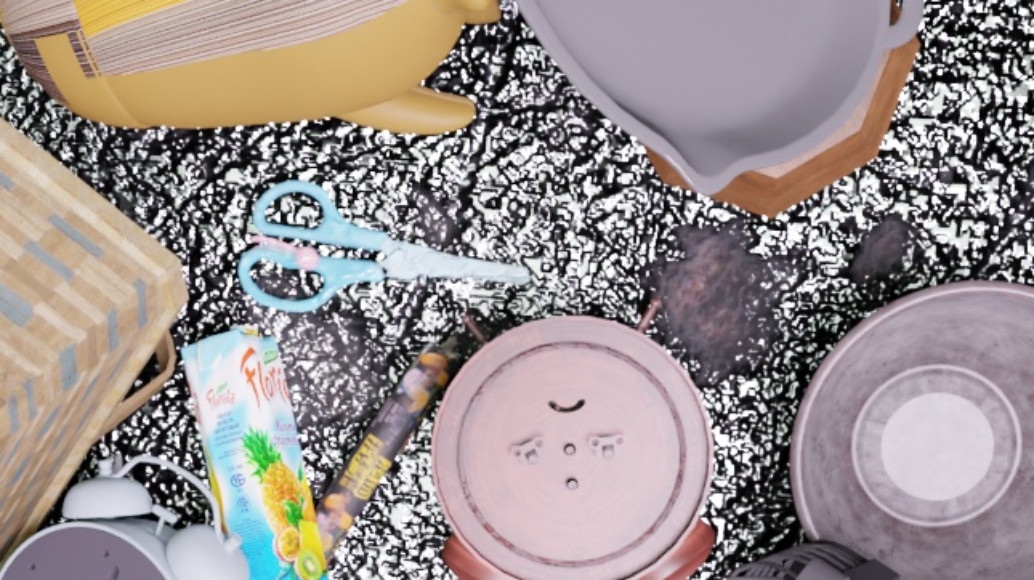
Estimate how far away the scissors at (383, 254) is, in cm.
68.4
